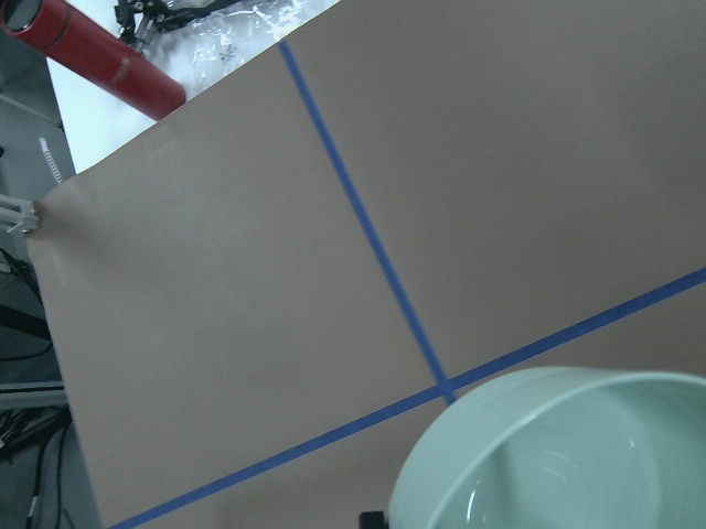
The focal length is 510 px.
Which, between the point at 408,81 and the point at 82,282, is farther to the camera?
the point at 82,282

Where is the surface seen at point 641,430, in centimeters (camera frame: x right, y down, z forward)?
(10.6, 6.0, 18.8)

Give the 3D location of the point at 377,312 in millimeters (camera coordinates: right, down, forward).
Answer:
(22, 41, 469)

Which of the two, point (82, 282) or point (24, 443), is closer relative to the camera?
point (82, 282)

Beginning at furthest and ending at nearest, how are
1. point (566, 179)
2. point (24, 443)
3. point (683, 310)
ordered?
1. point (24, 443)
2. point (566, 179)
3. point (683, 310)

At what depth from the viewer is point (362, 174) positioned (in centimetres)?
49.5

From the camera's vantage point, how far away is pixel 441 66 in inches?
19.03

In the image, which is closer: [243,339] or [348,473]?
[348,473]

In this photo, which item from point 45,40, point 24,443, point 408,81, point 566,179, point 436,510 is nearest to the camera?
point 436,510

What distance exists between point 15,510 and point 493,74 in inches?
68.35

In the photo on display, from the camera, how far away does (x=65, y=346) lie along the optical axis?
0.59 metres

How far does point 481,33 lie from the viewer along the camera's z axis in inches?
18.70

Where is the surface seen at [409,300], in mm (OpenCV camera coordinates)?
(50, 29, 460)

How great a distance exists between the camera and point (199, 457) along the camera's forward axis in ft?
1.67

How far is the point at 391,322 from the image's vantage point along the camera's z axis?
0.46 metres

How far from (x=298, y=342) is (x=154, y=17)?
521mm

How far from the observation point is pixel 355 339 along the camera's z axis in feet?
1.55

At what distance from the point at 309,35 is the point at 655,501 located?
50.9 cm

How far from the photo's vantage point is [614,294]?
404 millimetres

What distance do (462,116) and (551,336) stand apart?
21.0 centimetres

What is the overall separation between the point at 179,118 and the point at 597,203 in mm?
445

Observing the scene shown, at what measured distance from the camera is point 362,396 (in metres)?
0.46

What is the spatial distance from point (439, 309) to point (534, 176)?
0.458 ft
